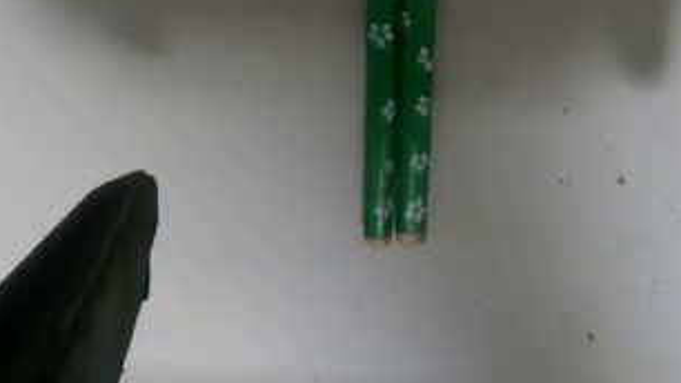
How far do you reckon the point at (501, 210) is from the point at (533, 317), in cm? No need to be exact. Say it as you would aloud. Three centimetres
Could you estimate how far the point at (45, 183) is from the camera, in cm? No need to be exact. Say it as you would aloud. Seventeen centimetres
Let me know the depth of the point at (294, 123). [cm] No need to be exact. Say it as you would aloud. Sixteen centimetres
